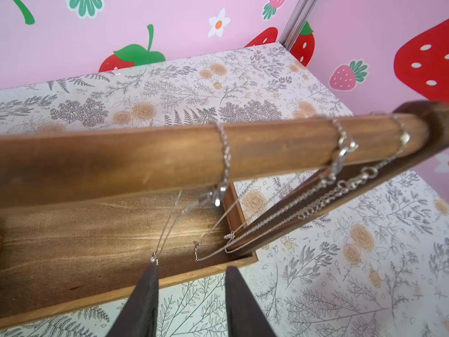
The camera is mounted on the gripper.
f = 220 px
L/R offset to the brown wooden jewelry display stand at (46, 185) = 1.3 inches to the left
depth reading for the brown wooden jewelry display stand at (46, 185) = 1.9 inches
